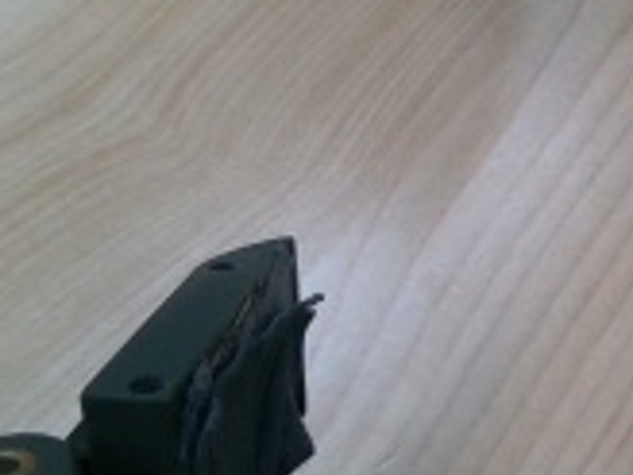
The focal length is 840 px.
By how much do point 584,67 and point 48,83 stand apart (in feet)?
0.397

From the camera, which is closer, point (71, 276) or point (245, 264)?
point (245, 264)

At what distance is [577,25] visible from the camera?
0.203 meters

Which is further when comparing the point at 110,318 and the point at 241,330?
the point at 110,318

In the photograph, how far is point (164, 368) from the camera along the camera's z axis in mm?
74

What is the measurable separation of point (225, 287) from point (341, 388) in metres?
0.079

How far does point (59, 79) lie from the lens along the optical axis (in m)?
0.196

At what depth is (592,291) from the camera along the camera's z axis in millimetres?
172

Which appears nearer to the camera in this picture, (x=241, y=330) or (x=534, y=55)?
(x=241, y=330)

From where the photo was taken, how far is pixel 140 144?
189 millimetres

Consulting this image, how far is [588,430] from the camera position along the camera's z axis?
0.521 ft

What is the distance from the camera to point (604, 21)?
204 millimetres

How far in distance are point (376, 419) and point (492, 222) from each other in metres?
0.050

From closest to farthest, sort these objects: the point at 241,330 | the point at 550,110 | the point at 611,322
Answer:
the point at 241,330
the point at 611,322
the point at 550,110

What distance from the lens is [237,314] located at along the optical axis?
0.084 meters

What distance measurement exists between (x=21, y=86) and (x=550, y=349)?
12.5 cm

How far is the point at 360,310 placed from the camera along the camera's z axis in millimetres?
171

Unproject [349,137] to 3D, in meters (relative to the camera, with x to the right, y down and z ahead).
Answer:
(0.008, -0.022, 0.189)

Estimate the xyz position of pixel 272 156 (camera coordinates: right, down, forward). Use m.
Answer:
(-0.008, -0.017, 0.187)

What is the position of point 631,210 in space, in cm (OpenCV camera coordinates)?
(7.1, -0.6, 18.0)

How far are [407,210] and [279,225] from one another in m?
0.027

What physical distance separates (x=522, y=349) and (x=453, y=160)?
0.046 metres

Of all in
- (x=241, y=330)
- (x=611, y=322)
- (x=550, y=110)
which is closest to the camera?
(x=241, y=330)
